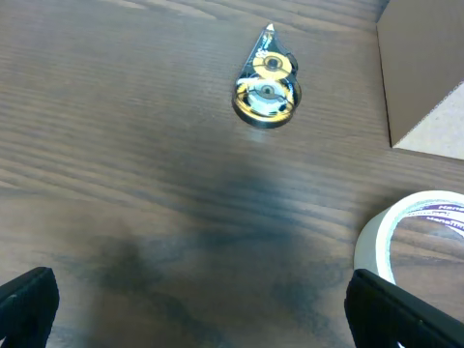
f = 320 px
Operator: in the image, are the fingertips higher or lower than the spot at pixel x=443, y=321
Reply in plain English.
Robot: The fingertips are higher in the image.
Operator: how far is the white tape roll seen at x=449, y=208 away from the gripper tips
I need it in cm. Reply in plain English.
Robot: Around 16 cm, I'd say.
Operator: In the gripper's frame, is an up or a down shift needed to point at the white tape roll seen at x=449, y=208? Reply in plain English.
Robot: Move down.
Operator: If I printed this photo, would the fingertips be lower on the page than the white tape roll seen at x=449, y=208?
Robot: Yes.
